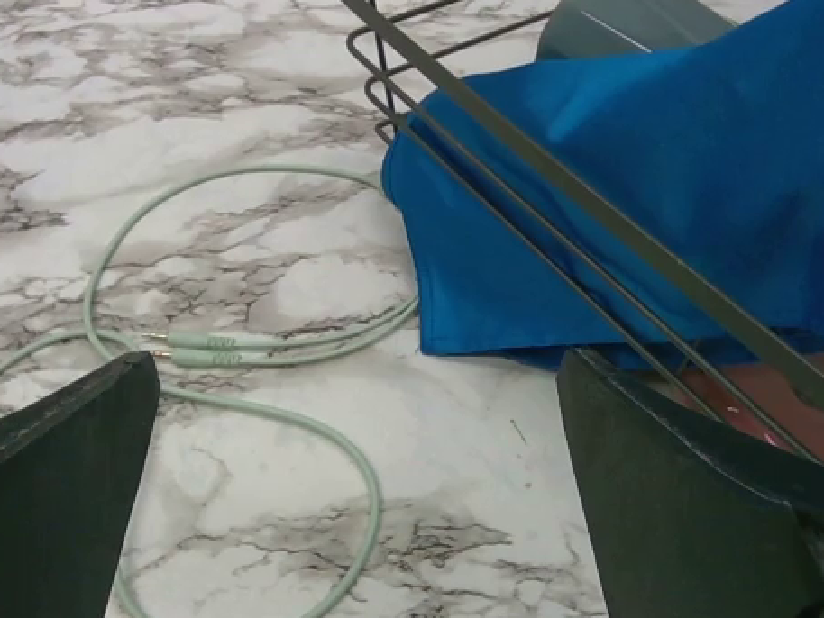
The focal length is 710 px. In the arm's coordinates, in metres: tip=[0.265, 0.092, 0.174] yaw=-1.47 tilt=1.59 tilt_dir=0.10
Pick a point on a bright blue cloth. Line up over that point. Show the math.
Bright blue cloth: pixel (781, 148)
Spot straight below the gripper: (407, 606)
Gap right in the image ≈ 0.119 m
Gap up in the image ≈ 0.075 m
Image right, in the arm's axes = (cos(yaw), sin(yaw)) = (cos(-1.47), sin(-1.47)) = (0.101, -0.995)
Image up, in the arm's axes = (-sin(yaw), cos(yaw)) = (0.995, 0.101)
Move = gap right × image right + gap up × image up = 0.119 × (0.101, -0.995) + 0.075 × (0.995, 0.101) = (0.087, -0.111) m
Target = tip + move = (0.265, 0.092) + (0.087, -0.111) = (0.352, -0.019) m
Distance to move = √(0.087² + (-0.111)²) = 0.141 m
Lined up before moving (within 0.02 m)? 0.141 ≥ 0.02, so no
